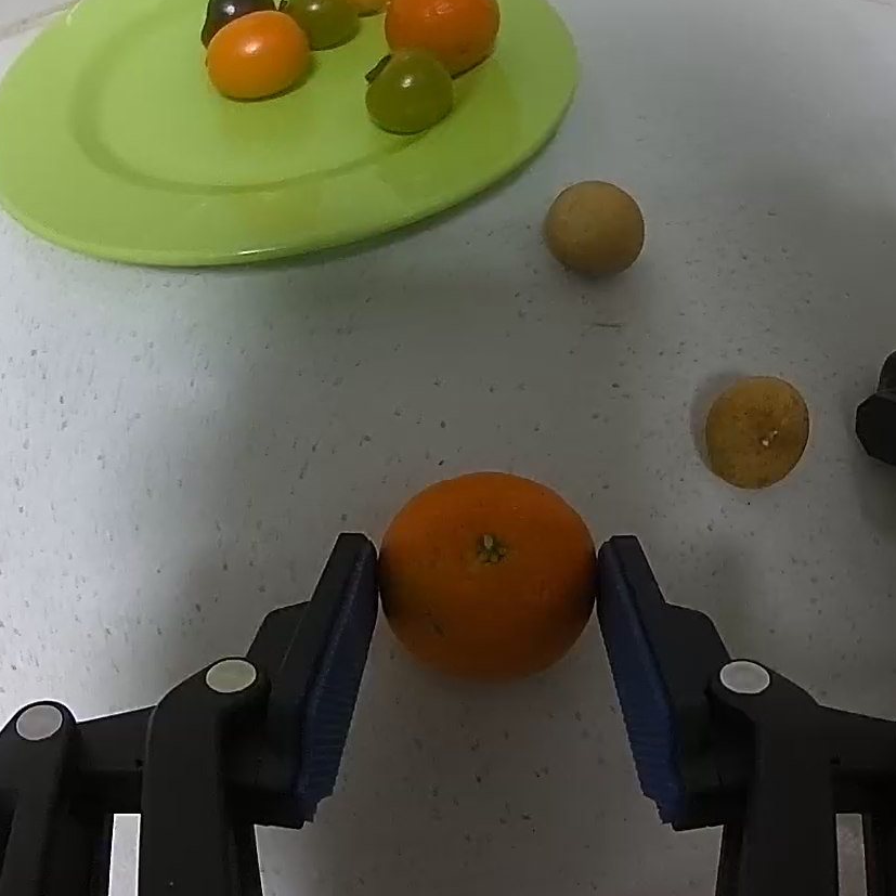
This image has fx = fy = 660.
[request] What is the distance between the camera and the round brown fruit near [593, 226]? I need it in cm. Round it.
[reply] The depth is 17 cm.
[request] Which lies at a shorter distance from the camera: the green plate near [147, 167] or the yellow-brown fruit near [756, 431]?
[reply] The yellow-brown fruit sits closer.
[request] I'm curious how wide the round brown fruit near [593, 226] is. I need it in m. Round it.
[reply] roughly 0.03 m
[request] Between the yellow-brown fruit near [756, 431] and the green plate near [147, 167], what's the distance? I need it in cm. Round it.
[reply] About 19 cm.
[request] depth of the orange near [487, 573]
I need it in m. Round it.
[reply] The depth is 0.10 m.
